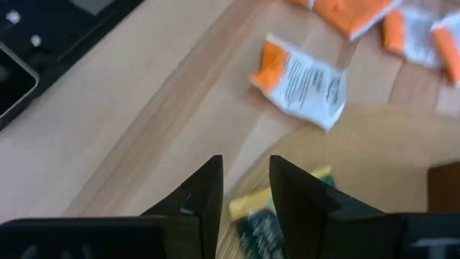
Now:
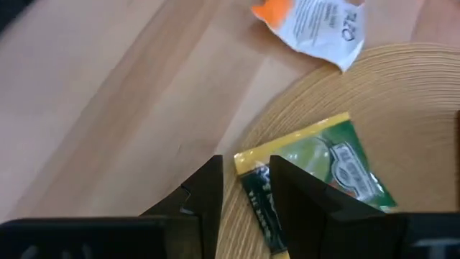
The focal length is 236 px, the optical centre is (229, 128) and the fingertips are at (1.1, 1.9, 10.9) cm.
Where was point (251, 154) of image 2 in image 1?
[245, 202]
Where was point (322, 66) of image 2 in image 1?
[309, 124]
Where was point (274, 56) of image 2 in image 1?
[268, 114]
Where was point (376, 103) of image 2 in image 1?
[356, 159]
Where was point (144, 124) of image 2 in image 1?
[156, 170]
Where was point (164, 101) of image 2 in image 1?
[174, 149]
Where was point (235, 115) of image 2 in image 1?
[233, 165]
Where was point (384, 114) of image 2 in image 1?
[362, 169]
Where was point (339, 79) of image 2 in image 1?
[323, 136]
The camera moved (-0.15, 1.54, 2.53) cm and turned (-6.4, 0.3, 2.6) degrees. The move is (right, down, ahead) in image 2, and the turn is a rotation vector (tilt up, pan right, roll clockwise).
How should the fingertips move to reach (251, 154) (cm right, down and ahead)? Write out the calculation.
Same point in image 1: (245, 202)
Lens distortion: small
With the camera's turn undone = (245, 202) rotated by (6.4, -0.3, -2.6) degrees = (246, 173)
Parallax in y = 173 - 154 = 19 px
Pixels from centre = 173 - 128 = 45 px
Depth = (focal length × move down - pixels from centre × move ahead) / parallax = (236 × 1.54 - 45 × 2.53) / 19 = (363.44 - 113.85) / 19 = 249.59 / 19 = 13.1 cm
Right of the camera = (x - centre x) × depth / focal length = (251 - 229) × 13.1 / 236 = 1.2 cm
Down from the camera = (y - centre y) × depth / focal length = (154 - 128) × 13.1 / 236 = 1.4 cm
From the fingertips = (right, down, depth) - fingertips = (1.2, 1.4, 13.1) - (1.1, 1.9, 10.9) = (0.1, -0.5, 2.2) cm
Would closing now pinch that exact spot? no
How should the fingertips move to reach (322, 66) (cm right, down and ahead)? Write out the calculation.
Same point in image 1: (309, 124)
Lens distortion: small
With the camera's turn undone = (309, 124) rotated by (6.4, -0.3, -2.6) degrees = (307, 94)
Parallax in y = 94 - 66 = 28 px
Pixels from centre = 94 - 128 = -34 px
Depth = (focal length × move down - pixels from centre × move ahead) / parallax = (236 × 1.54 - (-34) × 2.53) / 28 = (363.44 - (-86.02)) / 28 = 449.46 / 28 = 16.1 cm
Right of the camera = (x - centre x) × depth / focal length = (322 - 229) × 16.1 / 236 = 6.3 cm
Down from the camera = (y - centre y) × depth / focal length = (66 - 128) × 16.1 / 236 = -4.2 cm
From the fingertips = (right, down, depth) - fingertips = (6.3, -4.2, 16.1) - (1.1, 1.9, 10.9) = (5.2, -6.1, 5.2) cm
Would closing now pinch that exact spot? no
